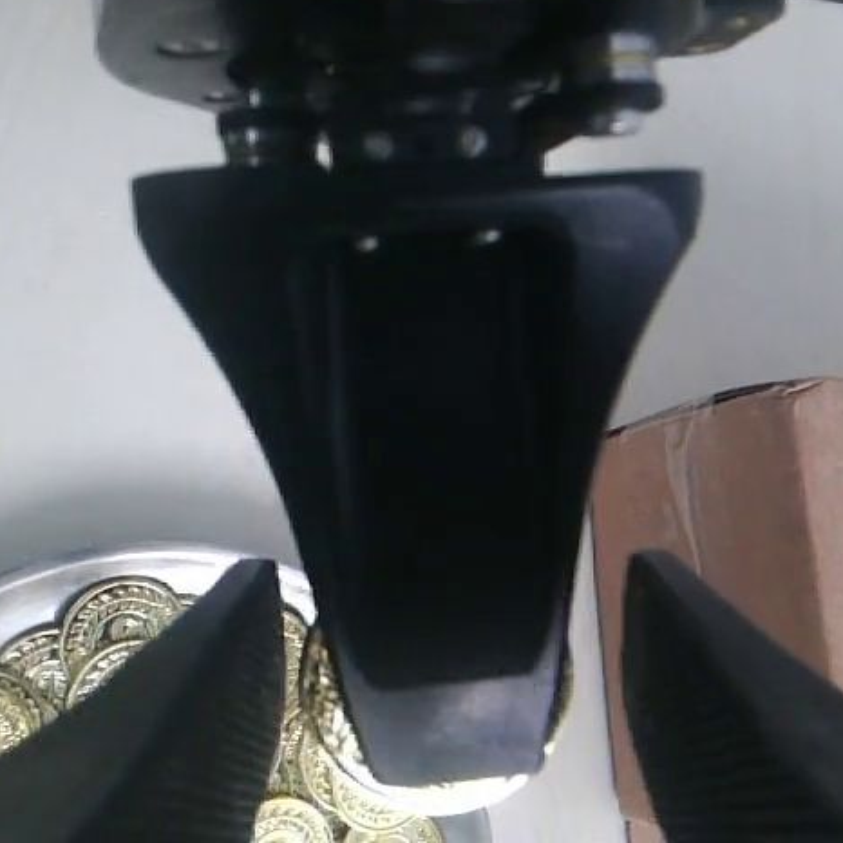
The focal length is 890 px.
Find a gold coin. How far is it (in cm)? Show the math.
Location: (123, 608)
Edge pixels: (100, 584), (125, 638)
Size in pixels = √((125 − 100)² + (638 − 584)²) = 60 px
True size ≈ 1.7 cm
Depth = focal length × true size ÷ size in pixels = 890 × 1.7 ÷ 60 = 25.2 cm
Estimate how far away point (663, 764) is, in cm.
10.3
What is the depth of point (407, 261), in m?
0.080
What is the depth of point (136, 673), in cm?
8.7
